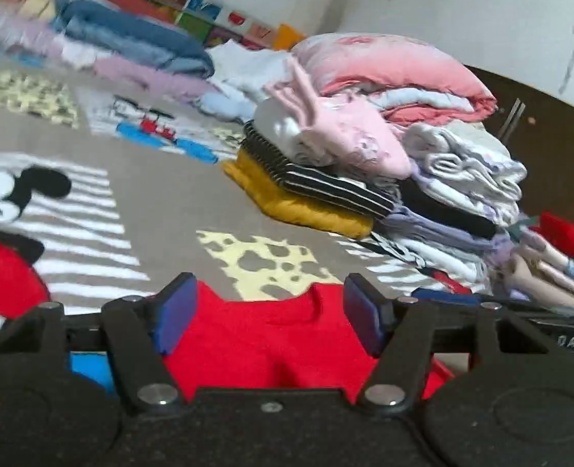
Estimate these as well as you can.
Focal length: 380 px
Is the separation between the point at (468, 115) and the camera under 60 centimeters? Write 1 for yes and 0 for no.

0

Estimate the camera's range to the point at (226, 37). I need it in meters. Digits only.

1.566

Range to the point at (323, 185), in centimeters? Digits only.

48.2

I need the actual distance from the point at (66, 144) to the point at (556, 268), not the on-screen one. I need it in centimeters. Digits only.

73.7

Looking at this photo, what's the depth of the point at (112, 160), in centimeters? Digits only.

42.3

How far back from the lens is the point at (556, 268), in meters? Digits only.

0.514

